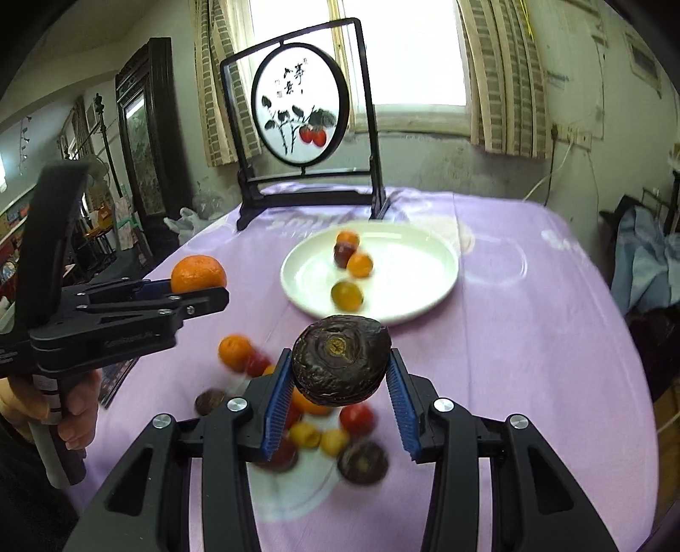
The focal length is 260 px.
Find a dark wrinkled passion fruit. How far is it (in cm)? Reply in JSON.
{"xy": [341, 365], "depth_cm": 10.7}
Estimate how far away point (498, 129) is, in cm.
63.1
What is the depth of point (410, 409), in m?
0.075
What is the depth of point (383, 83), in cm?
87.5
